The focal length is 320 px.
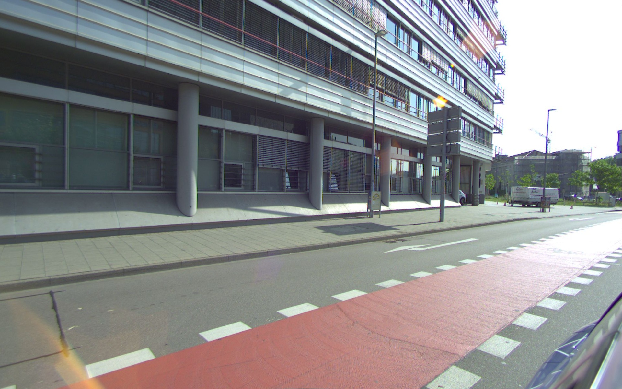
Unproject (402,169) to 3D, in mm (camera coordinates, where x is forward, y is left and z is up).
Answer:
(21606, -6438, 1403)

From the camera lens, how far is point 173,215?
954 cm

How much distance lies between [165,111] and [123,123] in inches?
47.9

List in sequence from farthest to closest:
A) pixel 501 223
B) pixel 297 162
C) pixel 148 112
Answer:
1. pixel 501 223
2. pixel 297 162
3. pixel 148 112

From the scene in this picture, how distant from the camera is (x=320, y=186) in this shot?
46.4ft

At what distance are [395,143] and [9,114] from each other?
1808 cm

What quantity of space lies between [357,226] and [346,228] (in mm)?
778

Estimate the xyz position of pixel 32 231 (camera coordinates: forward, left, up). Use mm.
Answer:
(7111, 6055, -872)

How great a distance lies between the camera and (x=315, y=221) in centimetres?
1311

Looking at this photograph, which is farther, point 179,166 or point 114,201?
point 179,166

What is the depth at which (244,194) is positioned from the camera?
39.5ft

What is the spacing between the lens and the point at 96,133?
8.97 meters

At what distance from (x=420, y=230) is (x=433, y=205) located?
11.8 m

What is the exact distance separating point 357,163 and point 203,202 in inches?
381

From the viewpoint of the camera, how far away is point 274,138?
13.1 meters

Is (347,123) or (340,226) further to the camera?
(347,123)

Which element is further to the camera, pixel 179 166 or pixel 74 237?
pixel 179 166

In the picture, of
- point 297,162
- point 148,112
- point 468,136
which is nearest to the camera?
point 148,112

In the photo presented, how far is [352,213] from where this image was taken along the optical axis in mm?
15762

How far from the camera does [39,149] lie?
7923mm

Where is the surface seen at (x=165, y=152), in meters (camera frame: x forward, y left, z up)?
(10.35, 4.54, 1.19)

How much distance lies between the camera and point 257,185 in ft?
41.2

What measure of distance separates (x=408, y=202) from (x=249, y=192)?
12090 mm
